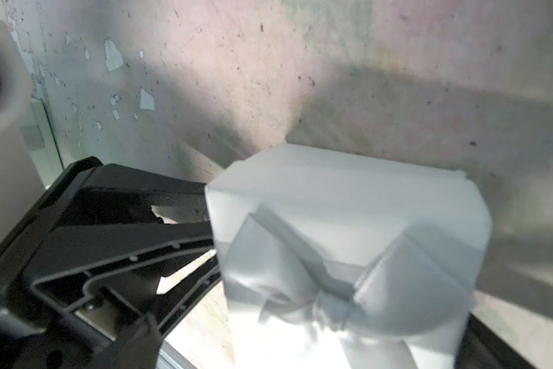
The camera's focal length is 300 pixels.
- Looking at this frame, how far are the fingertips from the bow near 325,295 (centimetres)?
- 2cm
